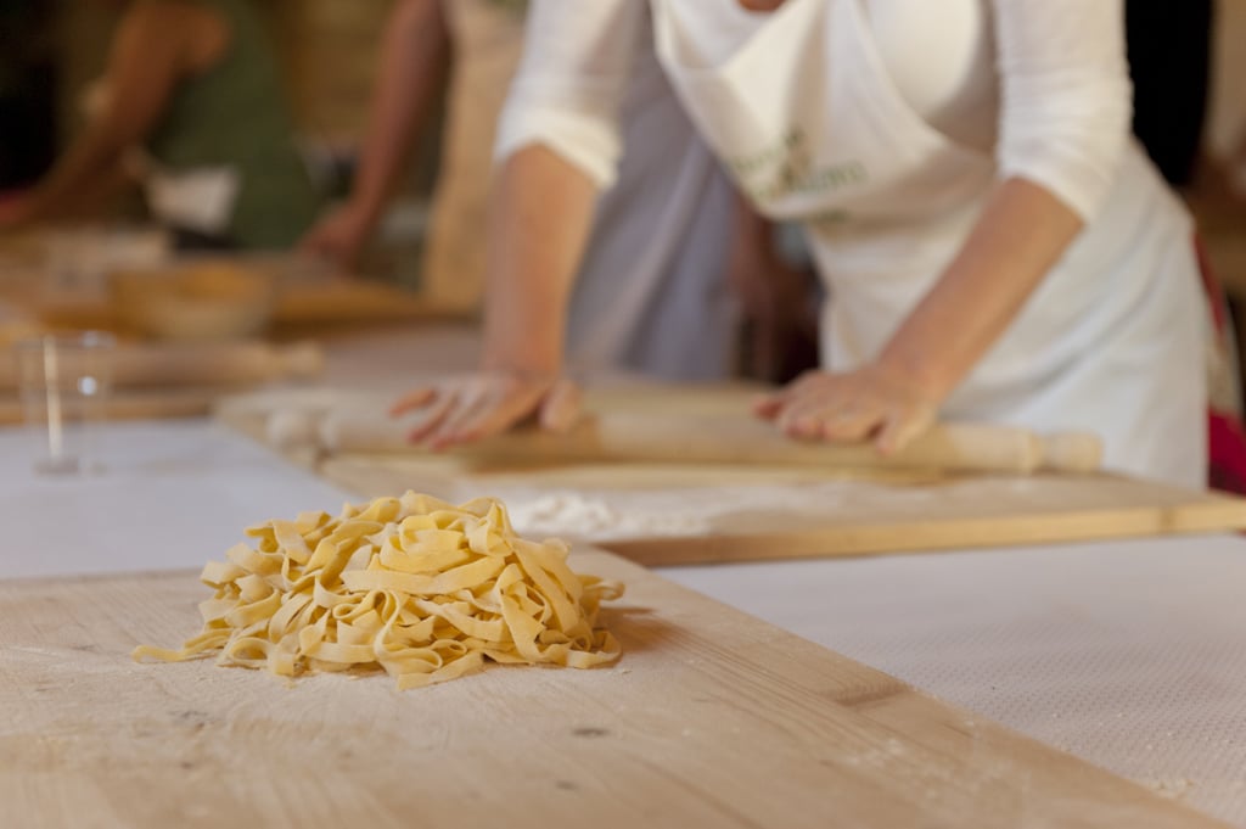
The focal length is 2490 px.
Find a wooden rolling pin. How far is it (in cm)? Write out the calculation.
Location: (705, 442)
Opposite edges: (268, 435), (1096, 454)
Span in pixels = √((1096 − 268)² + (454 − 435)²) = 828 px
True span ≈ 78.0 cm
Depth = focal length × true span ÷ span in pixels = 2490 × 78.0 ÷ 828 = 234.6 cm
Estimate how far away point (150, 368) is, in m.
2.857
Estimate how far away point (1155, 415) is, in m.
2.559
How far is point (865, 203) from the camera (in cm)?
261.8
